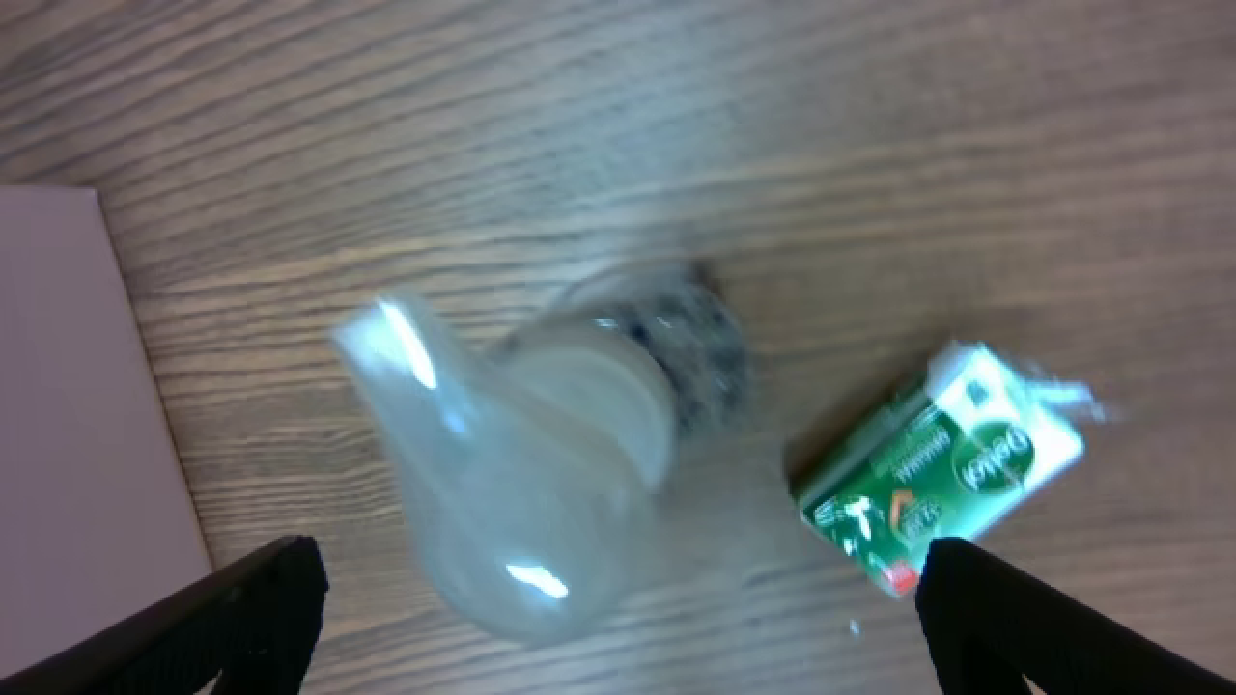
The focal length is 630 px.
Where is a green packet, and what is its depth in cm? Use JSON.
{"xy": [968, 443], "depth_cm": 21.9}
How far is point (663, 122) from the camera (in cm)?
23.1
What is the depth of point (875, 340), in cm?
24.2
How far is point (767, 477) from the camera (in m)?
0.257
